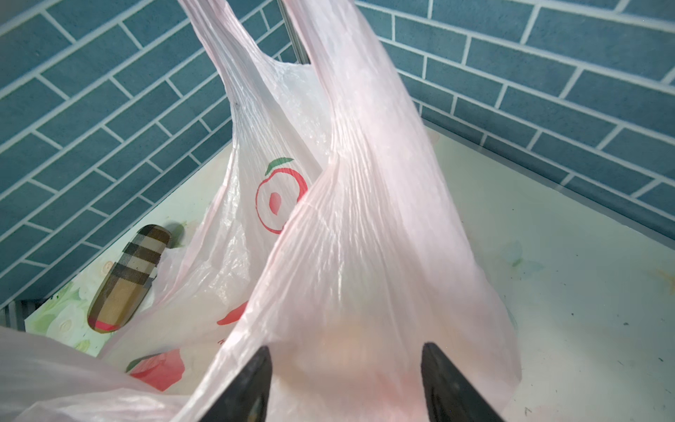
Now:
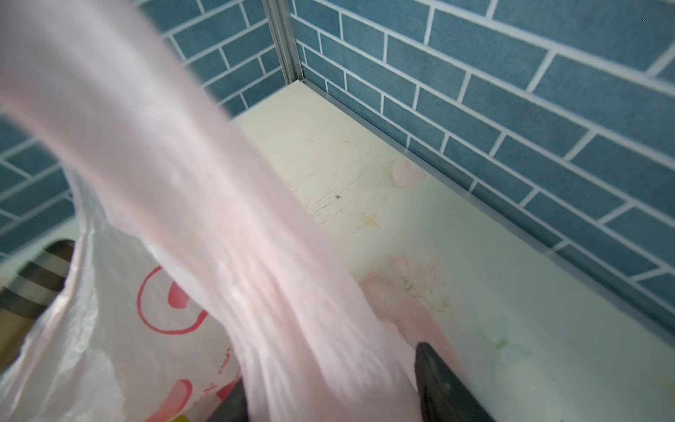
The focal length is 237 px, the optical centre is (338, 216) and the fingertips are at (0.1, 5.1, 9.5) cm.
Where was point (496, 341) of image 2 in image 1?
[512, 260]
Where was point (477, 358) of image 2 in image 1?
[496, 275]
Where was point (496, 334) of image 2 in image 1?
[512, 255]
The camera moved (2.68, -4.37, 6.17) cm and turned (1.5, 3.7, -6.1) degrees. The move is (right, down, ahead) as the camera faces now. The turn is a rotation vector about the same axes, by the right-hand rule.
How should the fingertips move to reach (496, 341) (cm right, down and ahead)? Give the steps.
Match in image 1: (512, 260)
Lens distortion: small, but non-square pixels can throw off triangulation
Estimated depth ≈ 26.1 cm
Right of the camera ≈ 17.4 cm
Down from the camera ≈ 12.8 cm
From the fingertips = (right, down, depth) − fingertips = (17.4, 12.8, 26.1) − (0.1, 5.1, 9.5) = (17.3, 7.7, 16.6) cm
If I closed now, would that point be between the fingertips? no
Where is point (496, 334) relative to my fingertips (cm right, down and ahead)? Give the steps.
Match in image 1: (512, 255)
Lens distortion: small, but non-square pixels can throw off triangulation
Estimated depth ≈ 26.4 cm
Right of the camera ≈ 17.6 cm
Down from the camera ≈ 12.3 cm
From the fingertips = (right, down, depth) − fingertips = (17.6, 12.3, 26.4) − (0.1, 5.1, 9.5) = (17.5, 7.2, 16.9) cm
If I closed now, would that point be between the fingertips? no
